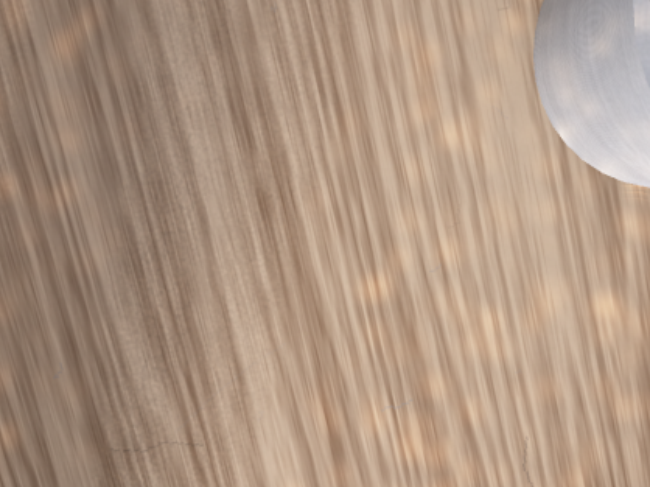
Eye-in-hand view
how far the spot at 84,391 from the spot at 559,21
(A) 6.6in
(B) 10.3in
A
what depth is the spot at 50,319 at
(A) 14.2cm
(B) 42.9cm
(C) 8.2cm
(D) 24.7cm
D
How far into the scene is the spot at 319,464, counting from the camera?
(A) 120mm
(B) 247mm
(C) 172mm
B
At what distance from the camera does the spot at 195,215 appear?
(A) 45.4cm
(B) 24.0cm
B
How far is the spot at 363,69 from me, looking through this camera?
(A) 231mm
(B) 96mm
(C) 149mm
A
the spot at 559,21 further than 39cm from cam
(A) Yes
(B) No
B
